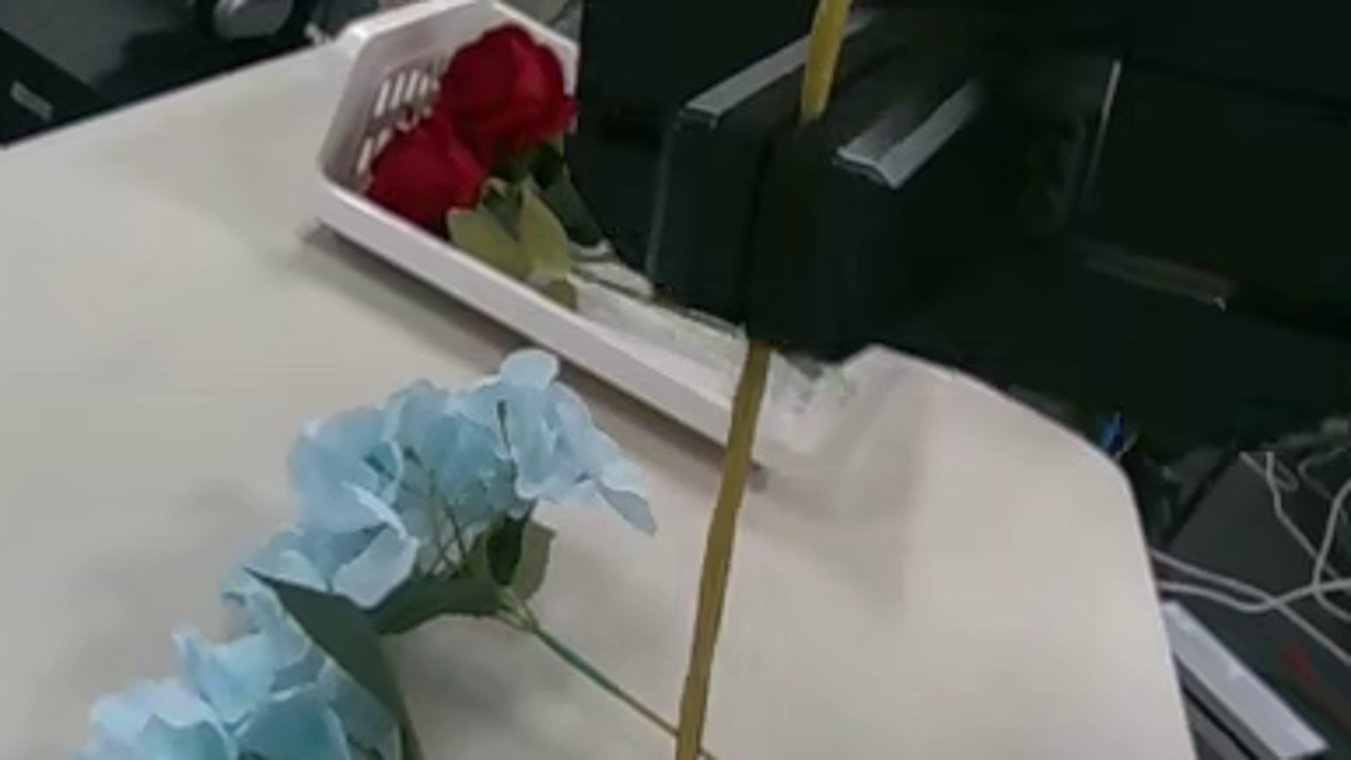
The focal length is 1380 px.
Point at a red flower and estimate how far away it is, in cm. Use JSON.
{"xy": [495, 96], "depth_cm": 85.2}
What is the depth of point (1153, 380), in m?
0.175
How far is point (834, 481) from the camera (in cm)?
83.6
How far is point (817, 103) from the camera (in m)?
0.132
